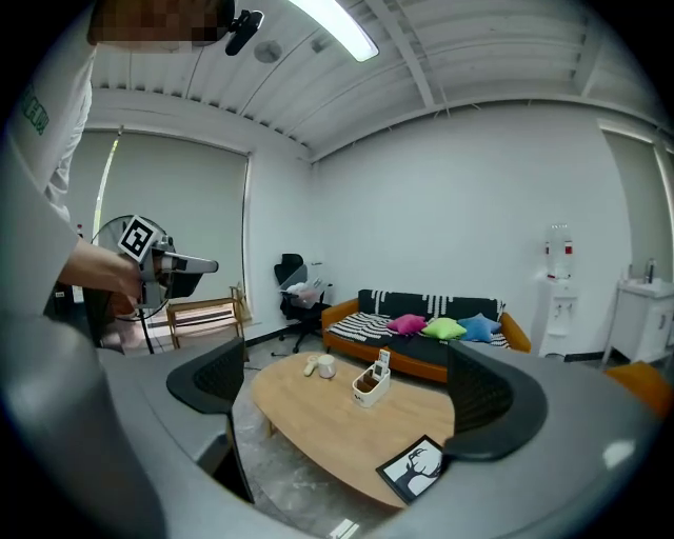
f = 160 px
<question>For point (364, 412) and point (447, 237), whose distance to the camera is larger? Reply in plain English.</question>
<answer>Measured from the camera, the farther of point (364, 412) and point (447, 237) is point (447, 237).</answer>
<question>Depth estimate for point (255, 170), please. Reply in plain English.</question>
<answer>The depth of point (255, 170) is 5.7 feet.</answer>
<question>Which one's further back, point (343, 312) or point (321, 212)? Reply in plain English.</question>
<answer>Of point (343, 312) and point (321, 212), the camera is farther from point (321, 212).</answer>
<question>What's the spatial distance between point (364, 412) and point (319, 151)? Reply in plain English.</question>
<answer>Measured in 3D, the distance from point (364, 412) to point (319, 151) is 9.7 feet.</answer>
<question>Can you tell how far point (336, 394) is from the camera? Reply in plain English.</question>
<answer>The camera is separated from point (336, 394) by 1.9 feet.</answer>
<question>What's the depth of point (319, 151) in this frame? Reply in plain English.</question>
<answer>Point (319, 151) lies at roughly 7.2 feet from the camera.</answer>
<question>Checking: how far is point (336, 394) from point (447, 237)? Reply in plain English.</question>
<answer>distance from point (336, 394) to point (447, 237) is roughly 5.2 feet</answer>
